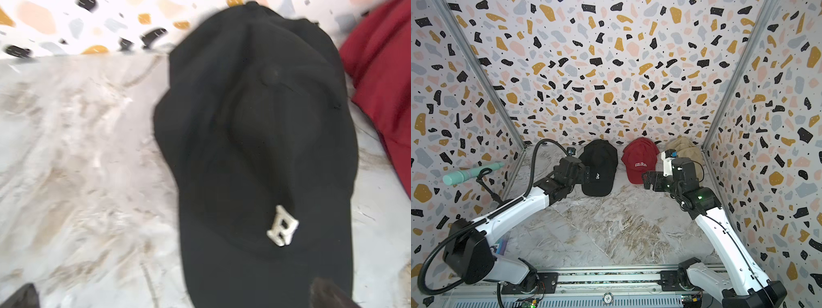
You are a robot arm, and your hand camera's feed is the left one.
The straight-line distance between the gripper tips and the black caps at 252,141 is 157mm.
